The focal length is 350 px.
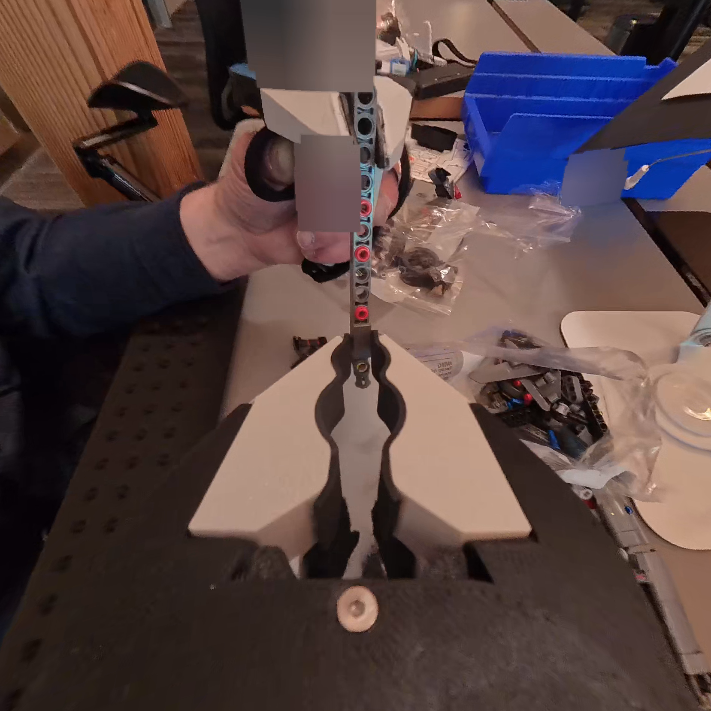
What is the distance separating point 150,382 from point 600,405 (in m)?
0.394

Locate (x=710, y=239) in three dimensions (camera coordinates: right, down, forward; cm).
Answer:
(45.8, -14.7, 44.5)

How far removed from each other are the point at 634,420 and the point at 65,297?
476mm

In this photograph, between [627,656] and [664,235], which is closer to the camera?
[627,656]

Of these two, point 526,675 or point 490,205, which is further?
point 490,205

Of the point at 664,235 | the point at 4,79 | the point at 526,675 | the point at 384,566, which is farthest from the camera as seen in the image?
the point at 4,79

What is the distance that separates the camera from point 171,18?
3.565 m

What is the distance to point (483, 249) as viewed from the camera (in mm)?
434

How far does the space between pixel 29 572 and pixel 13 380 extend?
183 mm

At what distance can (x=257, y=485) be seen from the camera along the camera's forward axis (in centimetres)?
7.1

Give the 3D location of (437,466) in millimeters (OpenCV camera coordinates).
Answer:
(18, 25, 75)

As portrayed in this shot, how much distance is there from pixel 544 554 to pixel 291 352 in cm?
30.2

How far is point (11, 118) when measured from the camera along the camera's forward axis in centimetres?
200.9

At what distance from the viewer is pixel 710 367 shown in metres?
0.324

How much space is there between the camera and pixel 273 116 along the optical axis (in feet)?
0.469

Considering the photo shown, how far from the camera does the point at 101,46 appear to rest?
0.485 m

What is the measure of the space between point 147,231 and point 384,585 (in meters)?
0.331

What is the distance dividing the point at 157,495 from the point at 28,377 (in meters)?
0.392

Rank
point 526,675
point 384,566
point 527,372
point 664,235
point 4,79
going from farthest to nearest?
1. point 4,79
2. point 664,235
3. point 527,372
4. point 384,566
5. point 526,675

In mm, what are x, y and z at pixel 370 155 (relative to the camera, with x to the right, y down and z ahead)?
(5, -67, 120)

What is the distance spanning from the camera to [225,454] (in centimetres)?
7.8

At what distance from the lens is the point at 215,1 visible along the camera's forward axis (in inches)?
38.73
